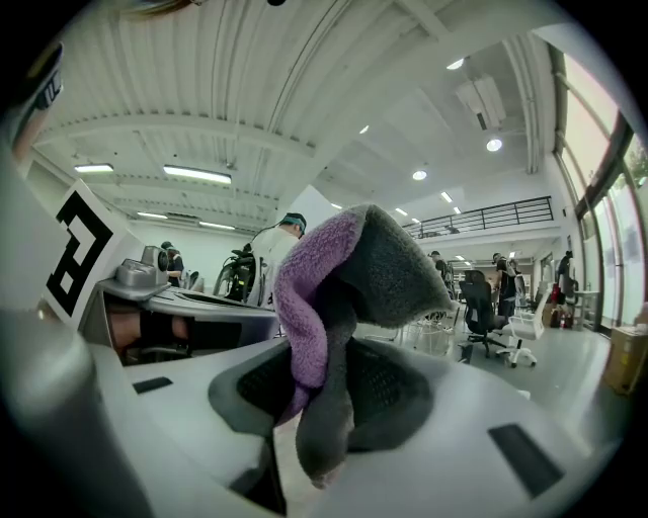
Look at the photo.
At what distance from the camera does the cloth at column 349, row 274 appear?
The range from the camera to the cloth at column 349, row 274 is 94 mm.
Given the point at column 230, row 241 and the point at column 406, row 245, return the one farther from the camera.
Out of the point at column 230, row 241 and the point at column 406, row 245, the one further from the camera is the point at column 230, row 241.
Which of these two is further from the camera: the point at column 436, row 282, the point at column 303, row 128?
When the point at column 436, row 282 and the point at column 303, row 128 are compared by camera distance, the farther is the point at column 303, row 128.
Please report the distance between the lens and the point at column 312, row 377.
The point at column 312, row 377 has a depth from the camera of 73 mm.
